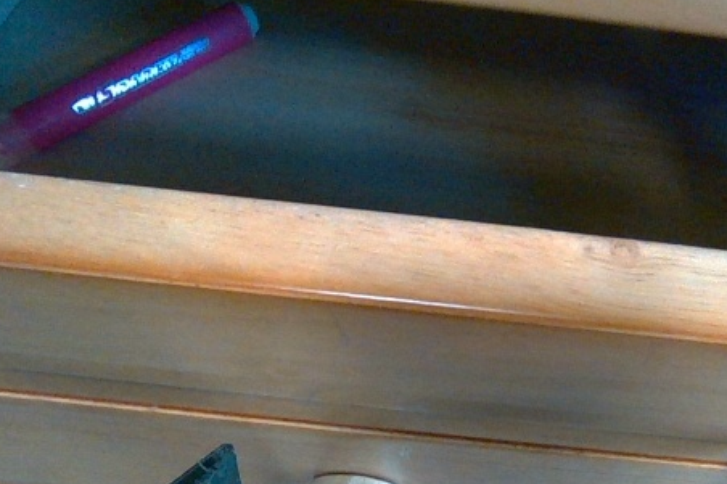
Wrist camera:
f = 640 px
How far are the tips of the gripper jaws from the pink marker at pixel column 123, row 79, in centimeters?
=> Roughly 19.9cm
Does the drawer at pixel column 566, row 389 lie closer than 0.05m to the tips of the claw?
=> Yes
